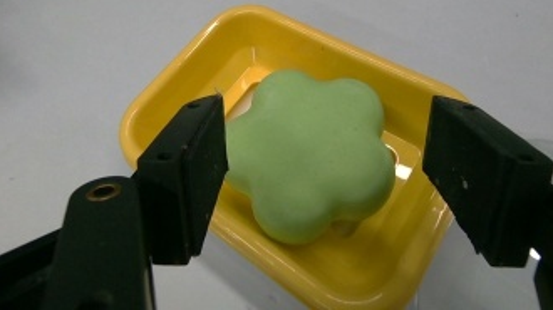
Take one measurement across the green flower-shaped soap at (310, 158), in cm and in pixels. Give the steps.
Actual span ≈ 5.9 cm
Opposite edges: (310, 77), (310, 242)
Span in pixels = 242 − 77 = 165 px
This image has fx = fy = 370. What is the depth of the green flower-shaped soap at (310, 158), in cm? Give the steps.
Distance from the camera = focal length × actual span ÷ span in pixels = 370 × 5.9 ÷ 165 = 13.2 cm
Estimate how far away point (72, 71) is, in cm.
22.0
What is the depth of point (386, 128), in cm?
16.1
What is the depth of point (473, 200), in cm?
7.7
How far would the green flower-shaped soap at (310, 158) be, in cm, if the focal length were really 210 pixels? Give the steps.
Distance from the camera = focal length × actual span ÷ span in pixels = 210 × 5.9 ÷ 165 = 7.5 cm
